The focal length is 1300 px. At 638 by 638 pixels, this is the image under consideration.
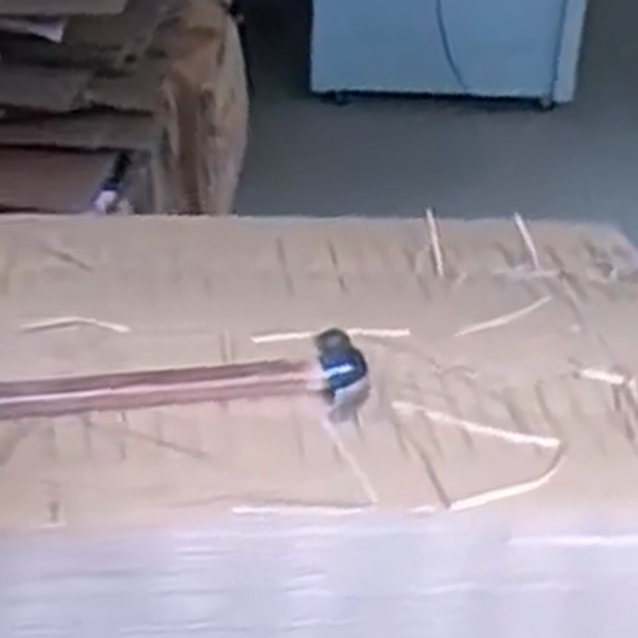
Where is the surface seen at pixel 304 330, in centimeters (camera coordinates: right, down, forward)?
(-1.0, 0.8, 91.8)

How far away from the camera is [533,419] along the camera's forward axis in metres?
0.85

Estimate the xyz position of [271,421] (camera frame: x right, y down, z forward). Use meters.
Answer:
(-0.030, 0.065, 0.828)

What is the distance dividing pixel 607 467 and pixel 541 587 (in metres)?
0.09

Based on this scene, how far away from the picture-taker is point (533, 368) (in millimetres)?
906

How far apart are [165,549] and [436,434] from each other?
0.656ft

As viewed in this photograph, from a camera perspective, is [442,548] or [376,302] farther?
[376,302]

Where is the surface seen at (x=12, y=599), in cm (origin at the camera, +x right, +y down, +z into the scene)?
(-17.0, 15.6, 73.1)

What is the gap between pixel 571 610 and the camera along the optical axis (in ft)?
2.56

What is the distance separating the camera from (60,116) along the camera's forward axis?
192.8 cm

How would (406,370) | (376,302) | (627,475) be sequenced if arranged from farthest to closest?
(376,302) → (406,370) → (627,475)

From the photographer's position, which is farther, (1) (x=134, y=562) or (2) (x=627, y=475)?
(2) (x=627, y=475)

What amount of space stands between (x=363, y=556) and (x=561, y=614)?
5.18 inches

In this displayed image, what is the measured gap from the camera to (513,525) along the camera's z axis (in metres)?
0.76

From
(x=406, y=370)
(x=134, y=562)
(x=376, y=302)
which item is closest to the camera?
(x=134, y=562)

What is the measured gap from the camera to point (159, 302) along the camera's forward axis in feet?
3.15

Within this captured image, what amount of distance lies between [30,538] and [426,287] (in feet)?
1.35

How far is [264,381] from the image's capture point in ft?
2.77

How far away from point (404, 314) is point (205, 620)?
30.4cm

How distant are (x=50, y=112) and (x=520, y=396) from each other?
122.0cm

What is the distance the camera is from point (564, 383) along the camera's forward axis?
895 millimetres

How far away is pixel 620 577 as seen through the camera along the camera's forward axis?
2.545ft

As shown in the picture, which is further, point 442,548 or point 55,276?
point 55,276
